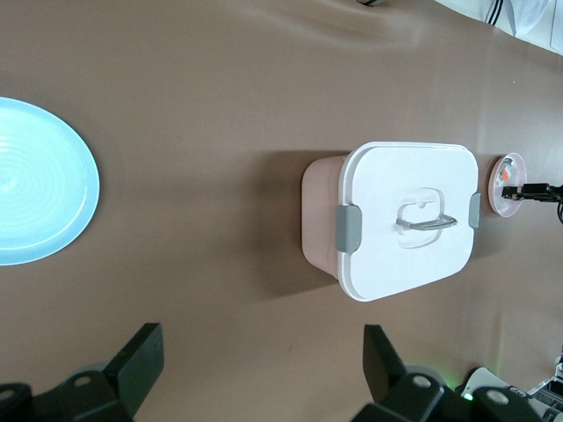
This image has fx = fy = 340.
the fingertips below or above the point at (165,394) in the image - above
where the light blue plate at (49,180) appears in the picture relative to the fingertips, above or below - above
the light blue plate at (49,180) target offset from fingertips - left: 10.6 inches; up: 3.2 inches; forward: 9.7 inches
